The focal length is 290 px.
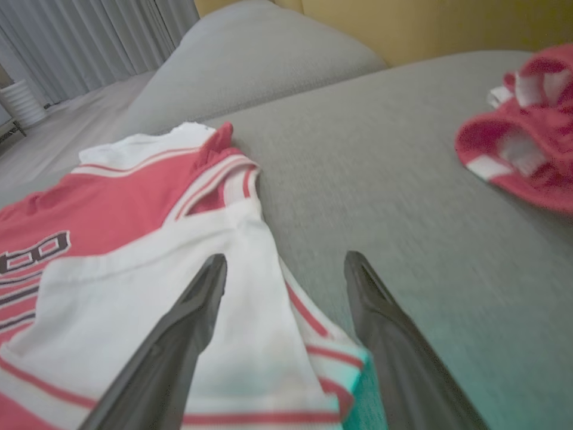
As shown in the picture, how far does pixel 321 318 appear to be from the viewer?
0.121 meters

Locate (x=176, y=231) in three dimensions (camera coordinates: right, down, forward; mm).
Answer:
(-66, 10, 177)

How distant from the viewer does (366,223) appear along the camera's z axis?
15.7 centimetres

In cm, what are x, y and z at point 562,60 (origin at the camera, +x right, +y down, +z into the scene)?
(13.4, -7.5, 14.4)

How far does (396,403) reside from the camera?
0.064m

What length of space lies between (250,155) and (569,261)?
0.201 m

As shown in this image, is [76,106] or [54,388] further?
[76,106]

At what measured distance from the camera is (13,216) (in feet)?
0.817

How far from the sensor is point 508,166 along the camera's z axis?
0.160 metres

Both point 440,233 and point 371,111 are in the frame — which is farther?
point 371,111

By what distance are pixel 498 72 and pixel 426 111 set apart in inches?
4.39

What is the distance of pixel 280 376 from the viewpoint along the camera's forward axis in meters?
0.106

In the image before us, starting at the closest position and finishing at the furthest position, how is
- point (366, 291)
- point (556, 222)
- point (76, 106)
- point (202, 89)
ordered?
point (366, 291) < point (556, 222) < point (202, 89) < point (76, 106)

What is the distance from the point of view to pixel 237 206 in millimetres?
180

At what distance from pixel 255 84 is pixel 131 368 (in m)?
0.539

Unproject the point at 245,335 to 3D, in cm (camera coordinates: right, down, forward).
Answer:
(-1.8, 5.1, 12.1)

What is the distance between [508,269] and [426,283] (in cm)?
3.4

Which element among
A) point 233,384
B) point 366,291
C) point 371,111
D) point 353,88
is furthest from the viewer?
point 353,88

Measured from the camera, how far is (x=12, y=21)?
2756 mm

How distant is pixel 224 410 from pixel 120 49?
3785 mm

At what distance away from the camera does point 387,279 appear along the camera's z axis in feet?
0.426

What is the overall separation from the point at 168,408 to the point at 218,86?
572 millimetres

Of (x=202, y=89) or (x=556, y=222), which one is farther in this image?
(x=202, y=89)
